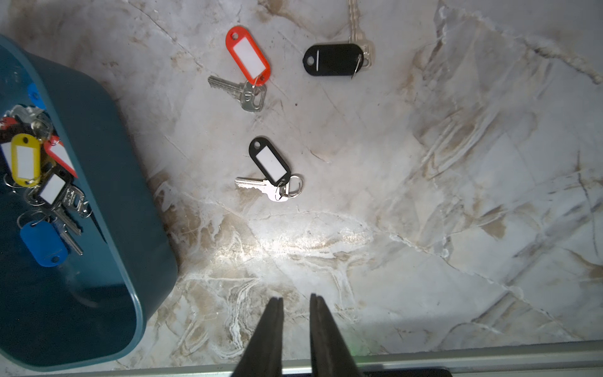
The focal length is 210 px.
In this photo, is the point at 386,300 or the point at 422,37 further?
the point at 386,300

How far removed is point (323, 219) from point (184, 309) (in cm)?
18.9

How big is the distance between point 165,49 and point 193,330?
27.6cm

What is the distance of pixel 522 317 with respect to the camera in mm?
206

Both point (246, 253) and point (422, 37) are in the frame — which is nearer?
point (422, 37)

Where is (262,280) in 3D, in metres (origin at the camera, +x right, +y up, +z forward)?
(-0.038, -0.092, 0.225)

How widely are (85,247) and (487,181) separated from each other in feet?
1.348

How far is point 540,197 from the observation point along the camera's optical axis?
183 millimetres

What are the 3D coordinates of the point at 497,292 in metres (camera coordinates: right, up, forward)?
(0.192, -0.094, 0.203)

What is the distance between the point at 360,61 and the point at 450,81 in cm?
7.6

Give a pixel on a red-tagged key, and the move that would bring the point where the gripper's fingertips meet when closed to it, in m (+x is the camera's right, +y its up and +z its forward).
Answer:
(248, 58), offset (-0.042, 0.153, 0.085)

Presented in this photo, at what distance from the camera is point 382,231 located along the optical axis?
20.2cm

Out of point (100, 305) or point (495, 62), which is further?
point (100, 305)

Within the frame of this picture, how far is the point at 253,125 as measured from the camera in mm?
194

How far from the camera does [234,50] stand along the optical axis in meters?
0.180

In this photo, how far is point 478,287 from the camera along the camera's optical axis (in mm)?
204

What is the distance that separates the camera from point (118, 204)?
0.167 m

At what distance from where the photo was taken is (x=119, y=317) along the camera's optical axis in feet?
0.717
